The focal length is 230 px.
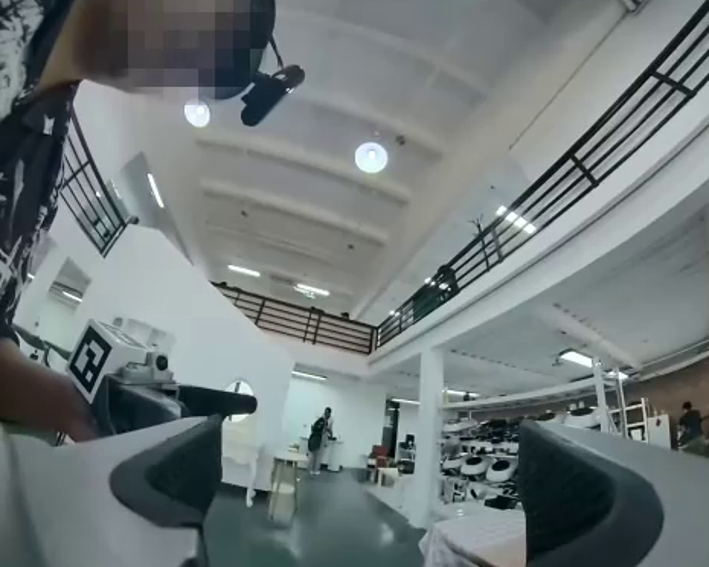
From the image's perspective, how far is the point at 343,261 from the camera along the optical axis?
25.409ft

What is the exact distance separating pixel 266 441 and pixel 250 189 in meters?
6.04

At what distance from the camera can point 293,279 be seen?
8.67 metres

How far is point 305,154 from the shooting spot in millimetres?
5085

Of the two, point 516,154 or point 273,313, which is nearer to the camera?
point 516,154

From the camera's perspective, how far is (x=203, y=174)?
561.9cm

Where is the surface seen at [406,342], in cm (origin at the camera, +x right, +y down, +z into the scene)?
(89.3, 100.1, 380.6)

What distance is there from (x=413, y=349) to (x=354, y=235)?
4.21 meters

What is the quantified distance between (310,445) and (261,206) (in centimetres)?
642.8

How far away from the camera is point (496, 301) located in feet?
7.17

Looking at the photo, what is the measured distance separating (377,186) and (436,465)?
5692mm

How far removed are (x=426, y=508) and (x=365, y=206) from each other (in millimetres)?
6372

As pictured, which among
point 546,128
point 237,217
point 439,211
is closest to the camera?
point 546,128

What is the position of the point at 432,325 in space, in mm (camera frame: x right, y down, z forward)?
(1111, 586, 3142)

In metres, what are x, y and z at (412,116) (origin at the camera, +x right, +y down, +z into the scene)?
(1.123, -3.394, 4.125)

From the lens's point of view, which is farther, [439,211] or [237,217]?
[237,217]

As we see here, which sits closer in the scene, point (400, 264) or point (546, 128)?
point (546, 128)

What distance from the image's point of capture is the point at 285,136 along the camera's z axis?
4.79m

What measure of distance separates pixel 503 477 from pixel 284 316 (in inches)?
205.75

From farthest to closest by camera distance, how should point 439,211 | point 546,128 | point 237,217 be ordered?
point 237,217, point 439,211, point 546,128

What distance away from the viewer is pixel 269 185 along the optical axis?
583.9 centimetres

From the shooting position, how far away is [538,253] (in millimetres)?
1715

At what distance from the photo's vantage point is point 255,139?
4857 mm
